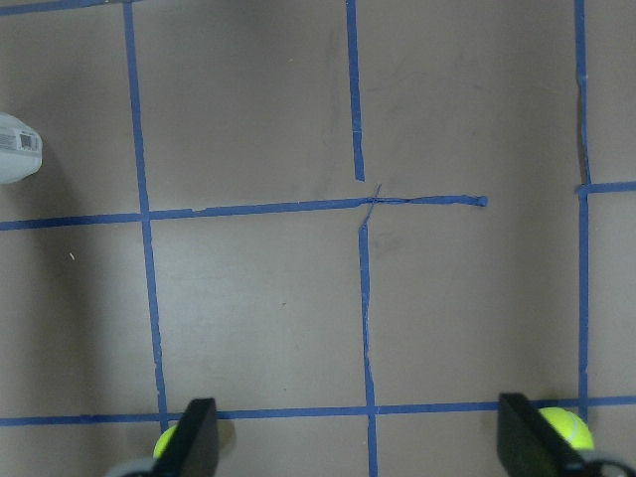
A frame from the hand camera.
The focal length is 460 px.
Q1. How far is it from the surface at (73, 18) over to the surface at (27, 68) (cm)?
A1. 7.7

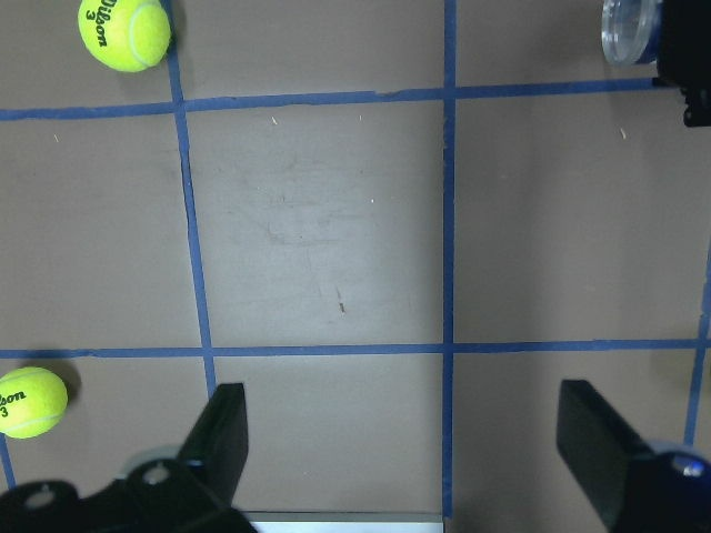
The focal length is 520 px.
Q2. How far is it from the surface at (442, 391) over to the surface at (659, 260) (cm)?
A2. 23.9

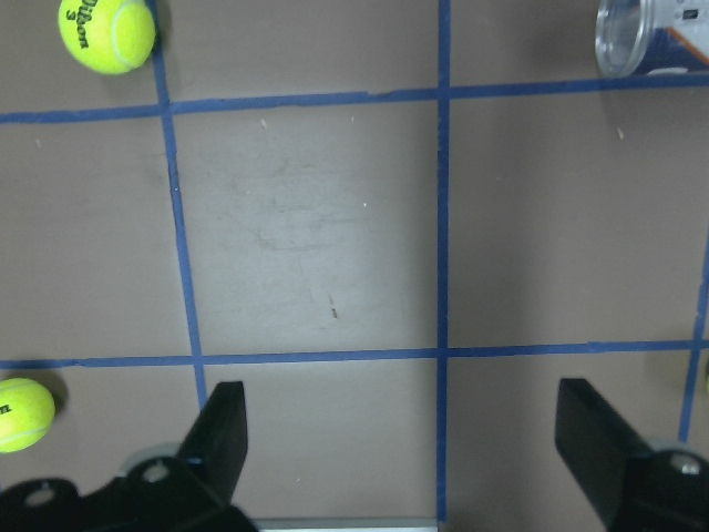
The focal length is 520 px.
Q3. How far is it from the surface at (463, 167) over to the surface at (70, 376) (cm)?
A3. 43.8

